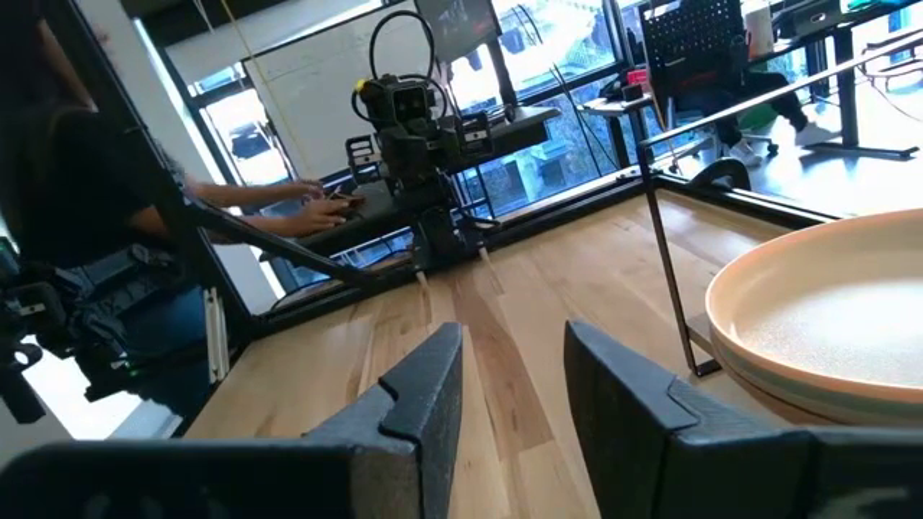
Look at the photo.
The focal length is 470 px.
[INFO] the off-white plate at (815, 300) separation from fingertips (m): 0.27
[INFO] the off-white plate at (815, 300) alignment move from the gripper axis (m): right 0.20, down 0.07
